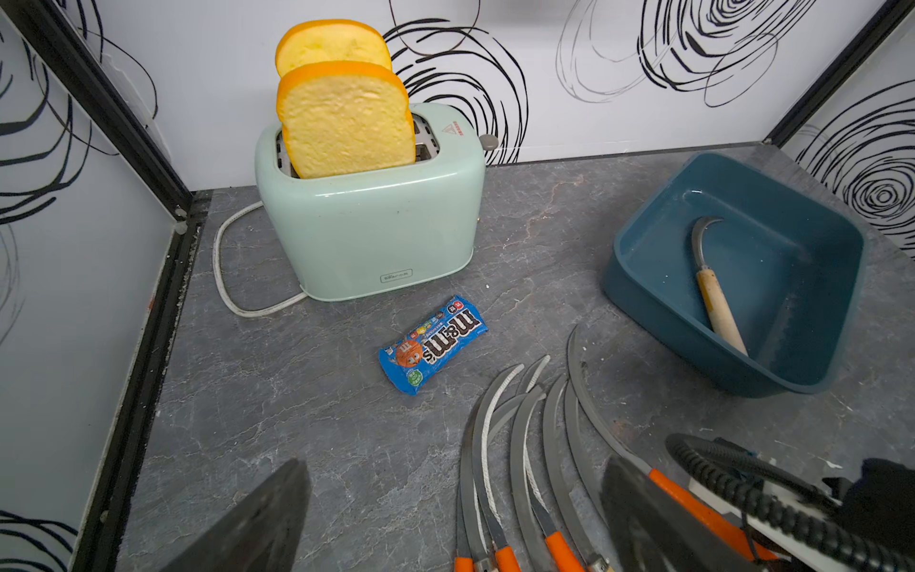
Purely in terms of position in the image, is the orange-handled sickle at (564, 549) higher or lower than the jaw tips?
lower

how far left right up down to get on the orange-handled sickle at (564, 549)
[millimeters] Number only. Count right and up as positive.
(+96, -230)

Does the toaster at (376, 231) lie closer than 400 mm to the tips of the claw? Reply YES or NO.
YES

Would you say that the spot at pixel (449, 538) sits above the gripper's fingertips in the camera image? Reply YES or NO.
NO

